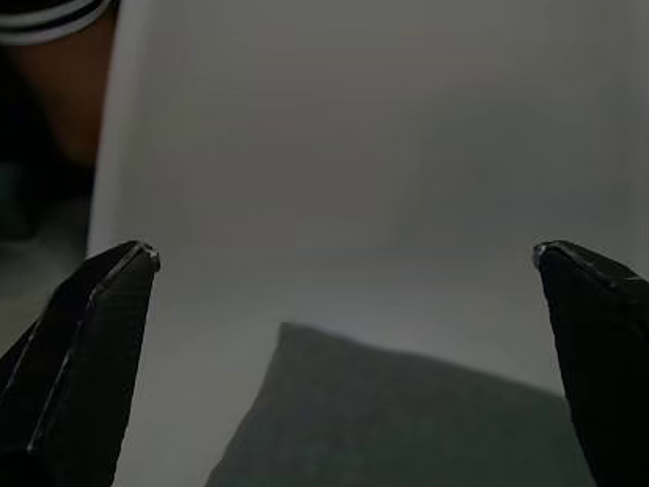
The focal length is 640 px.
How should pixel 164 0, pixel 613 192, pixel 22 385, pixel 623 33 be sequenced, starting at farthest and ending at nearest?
pixel 613 192 → pixel 623 33 → pixel 164 0 → pixel 22 385

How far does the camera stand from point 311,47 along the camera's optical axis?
396 millimetres

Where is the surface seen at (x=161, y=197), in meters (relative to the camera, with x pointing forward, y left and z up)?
(0.423, 0.108, 0.031)

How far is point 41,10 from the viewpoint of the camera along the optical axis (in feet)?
1.662

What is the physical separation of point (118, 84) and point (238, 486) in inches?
9.53

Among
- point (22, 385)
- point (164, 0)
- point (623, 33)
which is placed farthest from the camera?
point (623, 33)

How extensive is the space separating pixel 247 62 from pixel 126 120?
8.2 cm

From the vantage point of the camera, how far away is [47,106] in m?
0.575

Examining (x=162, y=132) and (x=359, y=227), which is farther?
(x=359, y=227)

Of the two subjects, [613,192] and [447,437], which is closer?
[447,437]

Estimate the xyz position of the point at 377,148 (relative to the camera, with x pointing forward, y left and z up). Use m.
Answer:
(0.444, -0.037, 0.066)

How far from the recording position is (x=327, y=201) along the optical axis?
1.516 ft

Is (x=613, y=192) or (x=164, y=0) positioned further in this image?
(x=613, y=192)

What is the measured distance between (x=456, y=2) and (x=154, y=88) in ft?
0.631

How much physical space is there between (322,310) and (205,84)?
0.198m

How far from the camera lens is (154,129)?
1.282 feet

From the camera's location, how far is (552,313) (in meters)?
0.109

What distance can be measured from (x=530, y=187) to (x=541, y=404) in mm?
152

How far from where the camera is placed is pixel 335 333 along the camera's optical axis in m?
0.478

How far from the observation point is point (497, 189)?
46.3 centimetres

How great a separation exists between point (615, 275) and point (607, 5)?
14.07 inches

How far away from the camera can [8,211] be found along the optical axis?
39.58 inches

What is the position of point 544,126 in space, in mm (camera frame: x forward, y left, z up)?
(434, -148, 79)
